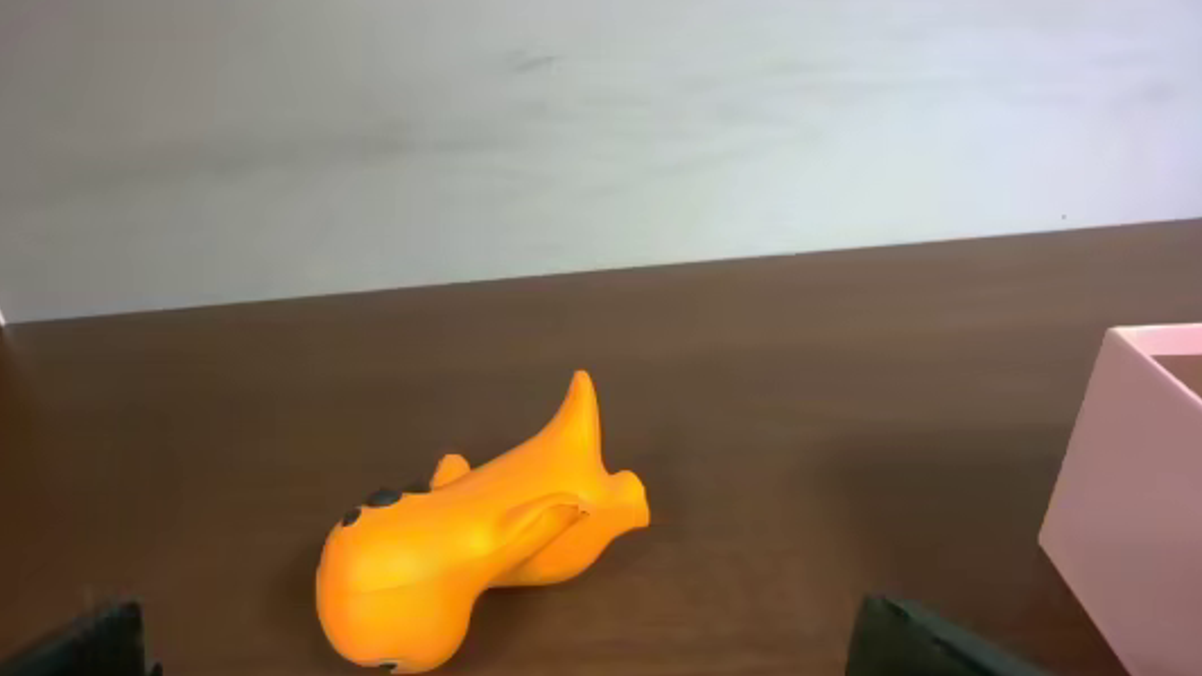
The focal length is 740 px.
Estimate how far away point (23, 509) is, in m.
0.430
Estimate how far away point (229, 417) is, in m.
0.490
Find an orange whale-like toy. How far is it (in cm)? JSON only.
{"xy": [514, 521], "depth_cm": 28.2}
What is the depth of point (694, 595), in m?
0.311
